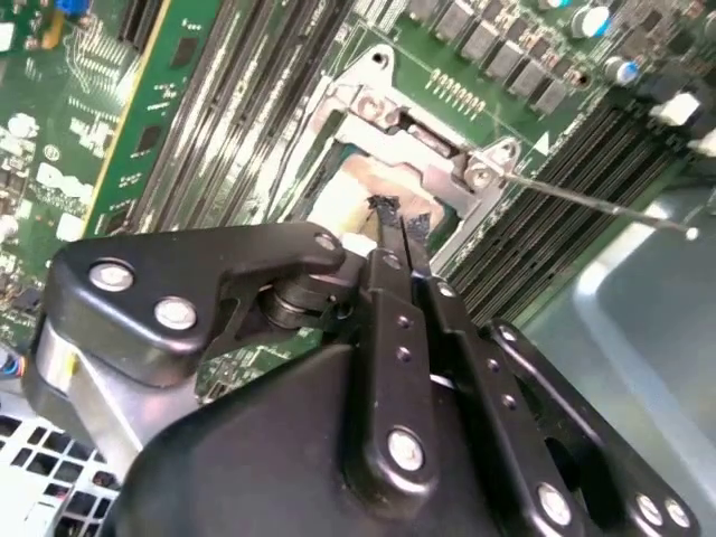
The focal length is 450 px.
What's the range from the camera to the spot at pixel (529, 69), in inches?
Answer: Around 5.5 in.
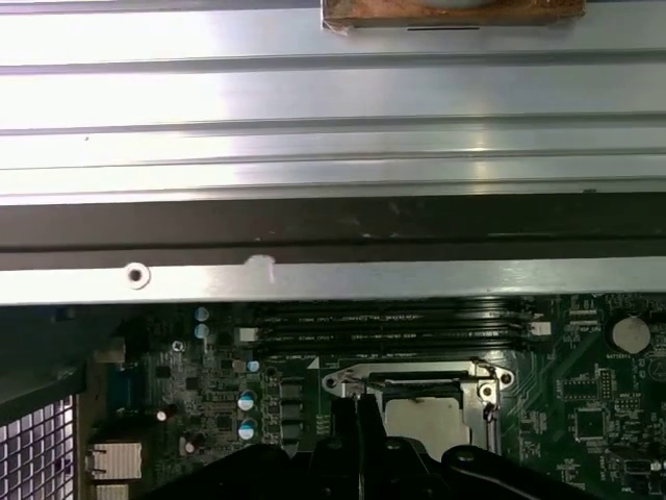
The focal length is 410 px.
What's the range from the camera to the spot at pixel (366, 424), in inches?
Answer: Around 4.9 in.
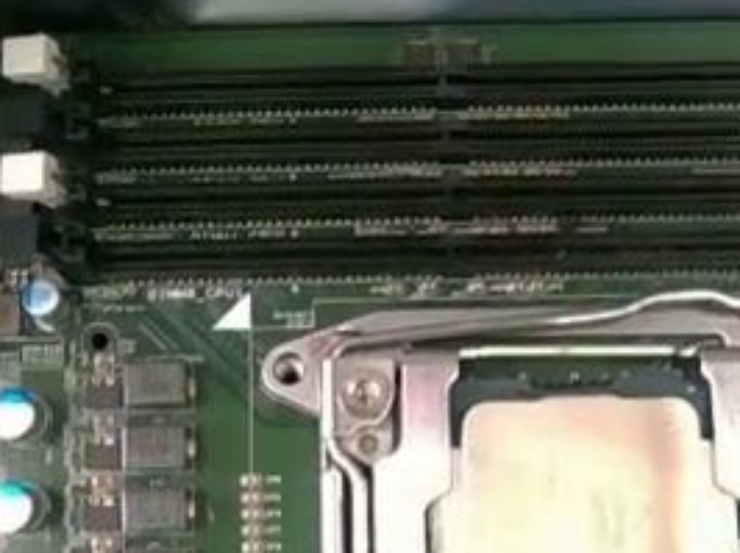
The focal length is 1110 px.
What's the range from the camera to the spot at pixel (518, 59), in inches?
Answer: Around 7.9 in.
